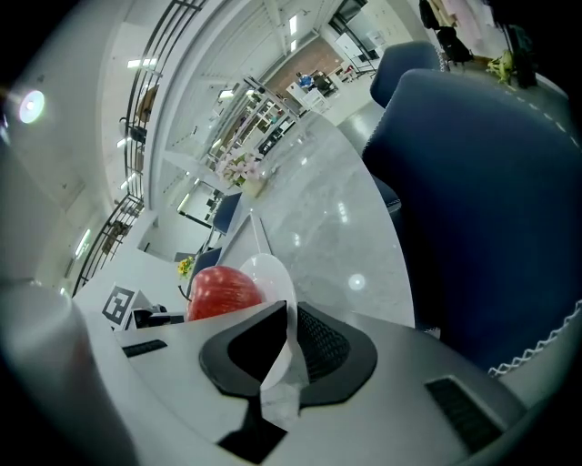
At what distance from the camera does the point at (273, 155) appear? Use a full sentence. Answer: Relative to the camera, the point at (273, 155) sits at a depth of 695 millimetres.
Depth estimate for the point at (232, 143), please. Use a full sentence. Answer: The z-distance from the camera to the point at (232, 143) is 2160 millimetres.
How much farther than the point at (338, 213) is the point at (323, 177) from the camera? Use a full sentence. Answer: The depth of the point at (323, 177) exceeds that of the point at (338, 213) by 67 millimetres.
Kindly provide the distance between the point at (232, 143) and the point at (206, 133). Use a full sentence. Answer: The actual distance between the point at (232, 143) and the point at (206, 133) is close to 505 millimetres.
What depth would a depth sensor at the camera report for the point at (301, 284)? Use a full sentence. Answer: Measured from the camera, the point at (301, 284) is 195 millimetres away.
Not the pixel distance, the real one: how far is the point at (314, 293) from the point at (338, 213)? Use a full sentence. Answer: The distance of the point at (314, 293) from the point at (338, 213) is about 120 millimetres.
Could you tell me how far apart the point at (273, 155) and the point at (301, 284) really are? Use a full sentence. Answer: A string stretched from the point at (273, 155) to the point at (301, 284) would measure 733 millimetres.
